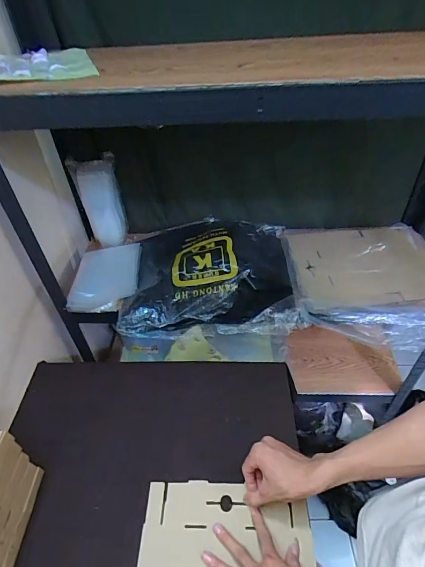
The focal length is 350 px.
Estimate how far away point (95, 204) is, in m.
0.858
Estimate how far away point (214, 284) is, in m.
0.796
